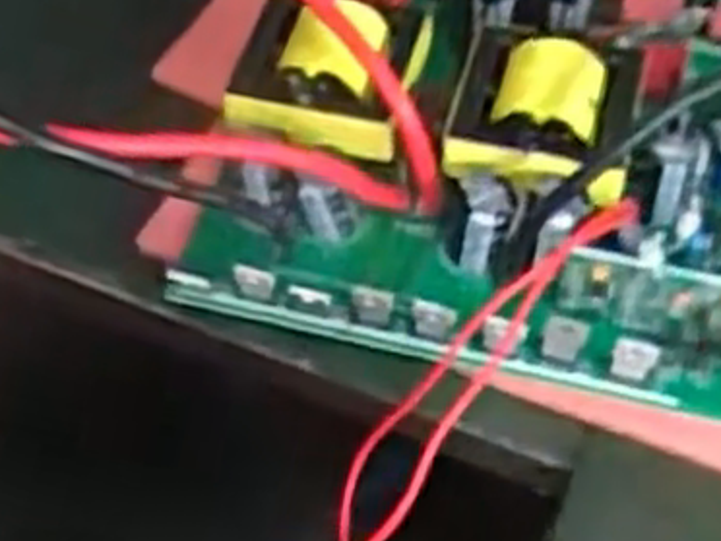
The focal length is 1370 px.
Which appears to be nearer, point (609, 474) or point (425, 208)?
point (609, 474)

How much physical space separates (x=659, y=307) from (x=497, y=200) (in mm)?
49

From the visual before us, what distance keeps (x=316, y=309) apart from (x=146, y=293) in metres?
0.05

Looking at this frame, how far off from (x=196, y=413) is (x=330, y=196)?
0.36m

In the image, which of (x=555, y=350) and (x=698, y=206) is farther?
(x=698, y=206)

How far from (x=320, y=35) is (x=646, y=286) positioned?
4.31 inches

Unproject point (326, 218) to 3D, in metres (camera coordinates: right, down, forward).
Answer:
(-0.009, -0.014, 0.360)

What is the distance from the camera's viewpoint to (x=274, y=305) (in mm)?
356

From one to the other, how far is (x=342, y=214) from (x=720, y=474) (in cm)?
11.6

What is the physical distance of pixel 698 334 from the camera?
34.9 cm

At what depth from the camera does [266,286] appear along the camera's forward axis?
0.35m

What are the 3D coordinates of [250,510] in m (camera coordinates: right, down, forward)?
(-0.060, 0.131, 0.749)

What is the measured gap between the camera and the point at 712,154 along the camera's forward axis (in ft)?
1.27

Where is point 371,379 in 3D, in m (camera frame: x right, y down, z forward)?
(0.003, 0.028, 0.358)

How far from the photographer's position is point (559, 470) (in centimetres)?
34.7

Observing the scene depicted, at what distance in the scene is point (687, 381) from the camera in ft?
1.14

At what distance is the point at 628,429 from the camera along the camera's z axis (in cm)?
34.4

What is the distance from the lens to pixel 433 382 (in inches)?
13.87

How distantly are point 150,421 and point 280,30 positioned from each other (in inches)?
13.92

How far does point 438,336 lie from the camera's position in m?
0.35
